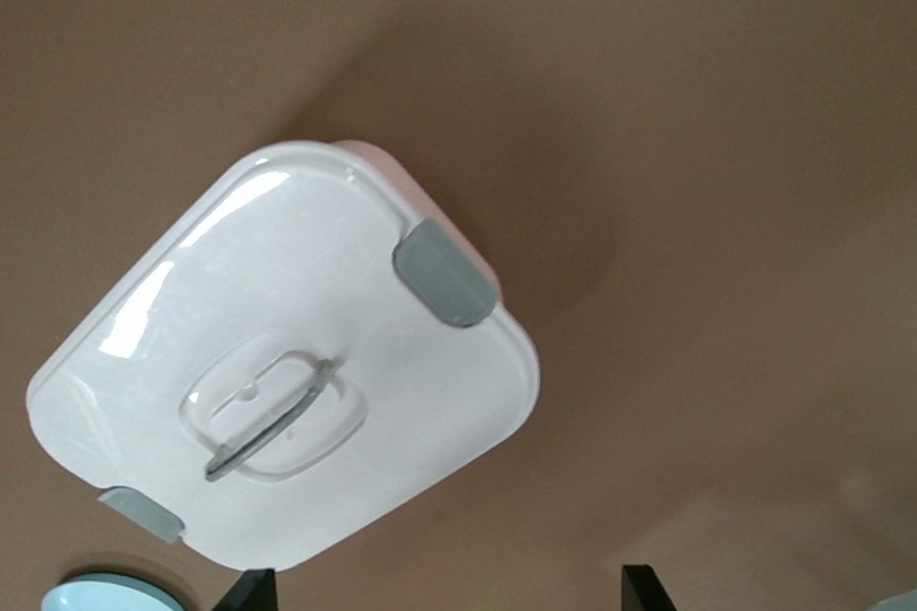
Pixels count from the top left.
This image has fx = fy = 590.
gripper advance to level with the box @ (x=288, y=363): 21.5 centimeters
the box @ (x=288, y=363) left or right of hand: Left
